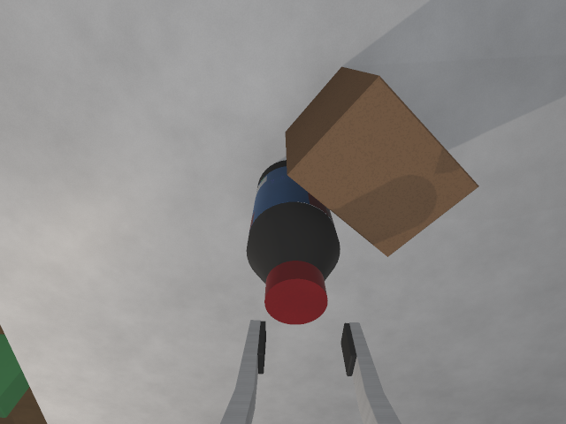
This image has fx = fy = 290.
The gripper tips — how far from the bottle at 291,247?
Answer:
It's 4.2 cm.
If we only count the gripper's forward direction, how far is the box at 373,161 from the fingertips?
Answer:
5.6 cm more.
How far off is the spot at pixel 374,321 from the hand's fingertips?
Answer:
My estimate: 24.0 cm.
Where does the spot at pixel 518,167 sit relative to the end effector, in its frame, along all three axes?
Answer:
18.4 cm right, 1.6 cm up and 15.0 cm forward from the fingertips.
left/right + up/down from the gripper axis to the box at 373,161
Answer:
The move is 3.5 cm right and 5.4 cm up.
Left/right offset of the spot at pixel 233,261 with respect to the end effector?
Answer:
Best guess: 6.0 cm left.
